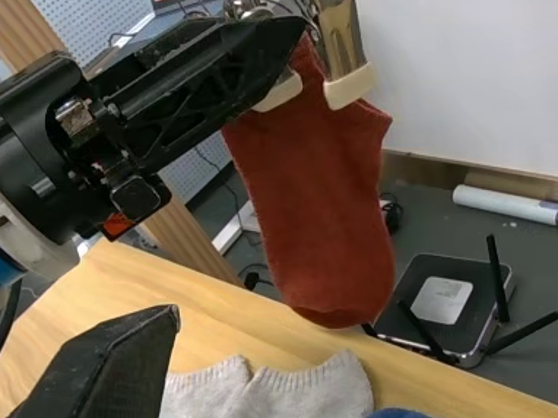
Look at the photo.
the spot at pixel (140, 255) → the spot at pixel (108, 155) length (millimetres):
420
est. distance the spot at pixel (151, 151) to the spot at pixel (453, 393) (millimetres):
228
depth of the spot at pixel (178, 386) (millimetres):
409
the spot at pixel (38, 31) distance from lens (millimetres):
514
